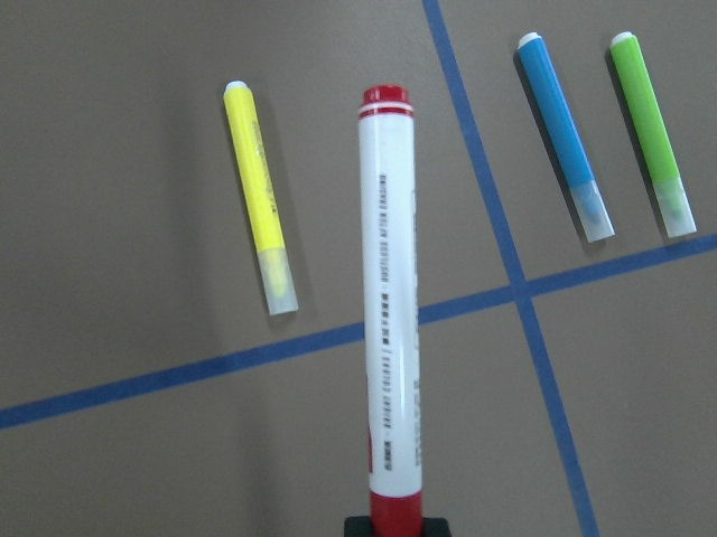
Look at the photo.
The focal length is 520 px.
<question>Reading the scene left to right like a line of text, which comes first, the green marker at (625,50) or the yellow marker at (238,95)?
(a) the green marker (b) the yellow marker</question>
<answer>b</answer>
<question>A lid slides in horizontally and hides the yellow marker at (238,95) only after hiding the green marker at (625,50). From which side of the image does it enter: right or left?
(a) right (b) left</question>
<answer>a</answer>
